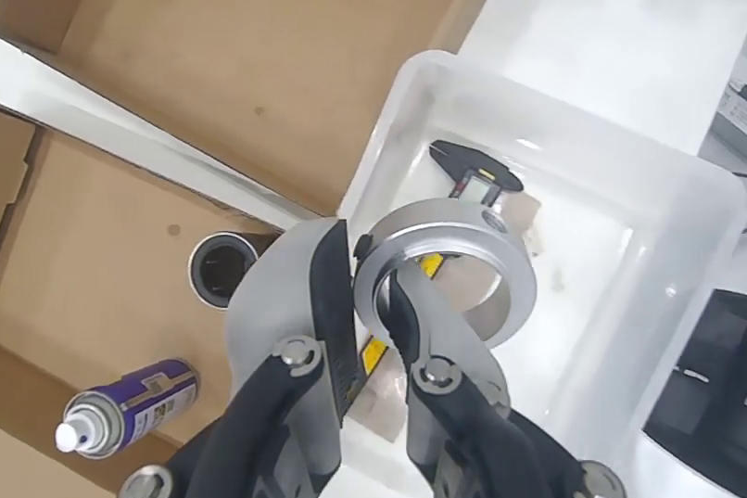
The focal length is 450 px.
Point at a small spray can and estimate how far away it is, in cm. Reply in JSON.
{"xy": [106, 419], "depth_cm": 26.5}
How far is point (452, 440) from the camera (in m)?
0.08
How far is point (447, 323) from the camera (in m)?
0.10
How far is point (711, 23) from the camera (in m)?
0.31
